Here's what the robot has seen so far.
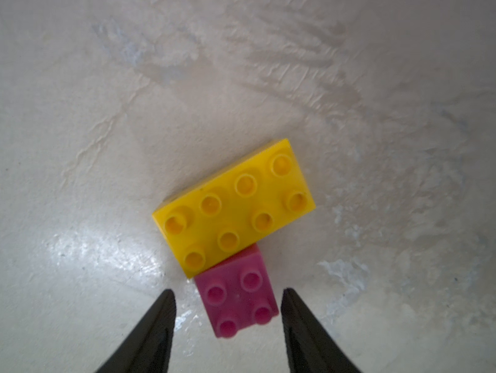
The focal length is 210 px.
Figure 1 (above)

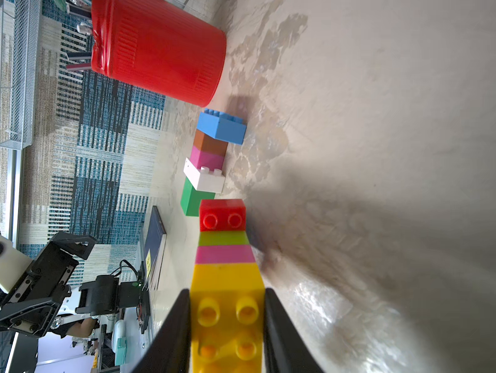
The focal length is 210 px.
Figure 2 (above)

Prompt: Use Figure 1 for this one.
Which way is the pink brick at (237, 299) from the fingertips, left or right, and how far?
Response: 0.4cm to the right.

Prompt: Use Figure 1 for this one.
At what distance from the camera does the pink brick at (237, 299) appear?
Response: Approx. 9.6cm.

